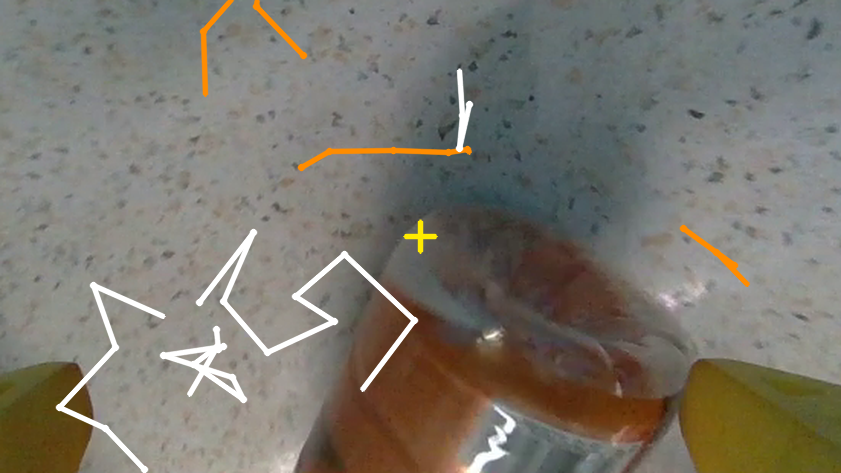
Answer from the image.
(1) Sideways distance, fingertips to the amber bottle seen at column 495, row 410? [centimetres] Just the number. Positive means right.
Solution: +1.7
